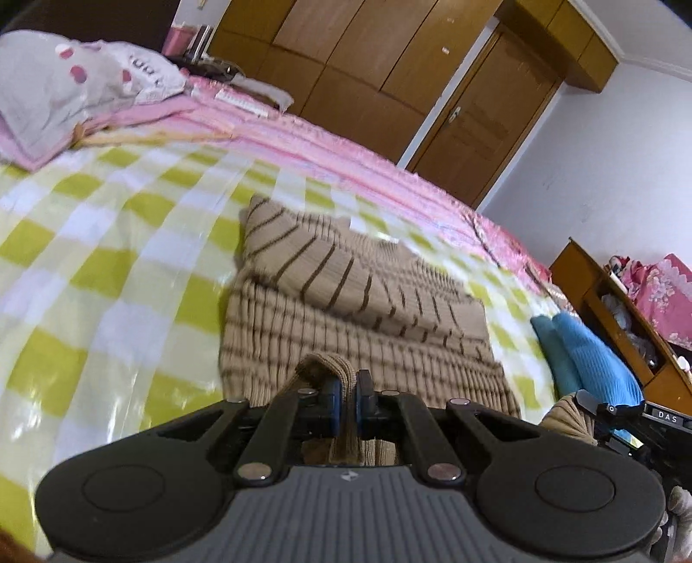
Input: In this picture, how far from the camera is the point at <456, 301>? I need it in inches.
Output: Approximately 19.5 in
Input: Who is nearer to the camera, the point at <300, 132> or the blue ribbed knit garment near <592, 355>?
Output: The blue ribbed knit garment near <592, 355>
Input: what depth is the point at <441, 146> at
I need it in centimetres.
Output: Approximately 274.7 cm
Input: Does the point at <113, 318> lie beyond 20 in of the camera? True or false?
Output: False
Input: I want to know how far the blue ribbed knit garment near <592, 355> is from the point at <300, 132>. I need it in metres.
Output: Approximately 1.007 m
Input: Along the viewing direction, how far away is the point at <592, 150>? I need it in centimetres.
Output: Approximately 197.9 cm
